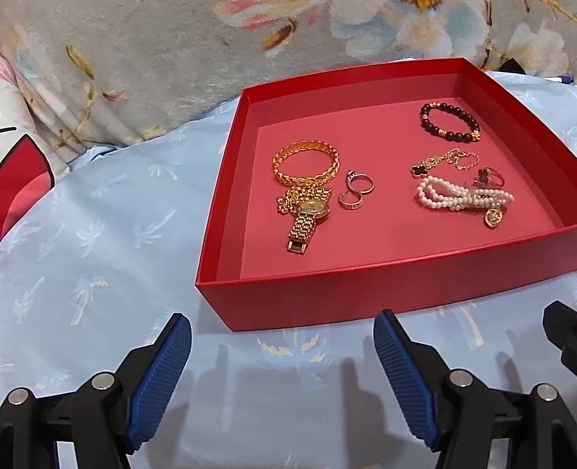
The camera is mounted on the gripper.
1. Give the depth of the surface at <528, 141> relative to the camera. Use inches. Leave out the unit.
7.7
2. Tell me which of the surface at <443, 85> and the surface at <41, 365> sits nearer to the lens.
surface at <41, 365>
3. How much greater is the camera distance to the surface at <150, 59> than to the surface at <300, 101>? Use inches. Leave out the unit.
2.0
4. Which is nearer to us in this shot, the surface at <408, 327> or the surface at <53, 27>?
surface at <408, 327>
